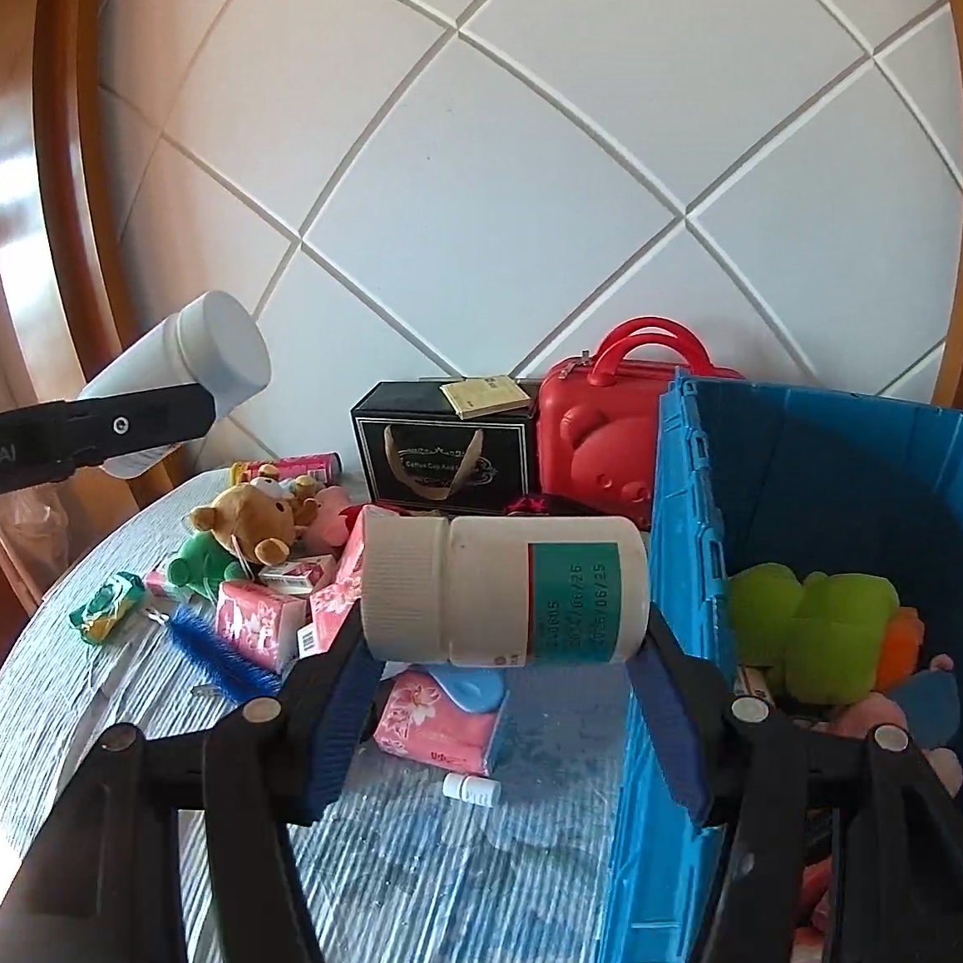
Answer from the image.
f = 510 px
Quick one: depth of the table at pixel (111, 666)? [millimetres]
Somewhere near 551mm.
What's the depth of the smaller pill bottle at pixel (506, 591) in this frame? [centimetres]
Somewhere near 9.9cm.
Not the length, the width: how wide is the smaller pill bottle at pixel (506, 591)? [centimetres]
The smaller pill bottle at pixel (506, 591): about 3.2cm.
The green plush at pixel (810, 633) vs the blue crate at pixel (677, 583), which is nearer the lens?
The blue crate, by the look of it.
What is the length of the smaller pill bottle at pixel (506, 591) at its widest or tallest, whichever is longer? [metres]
Estimated 0.058m.
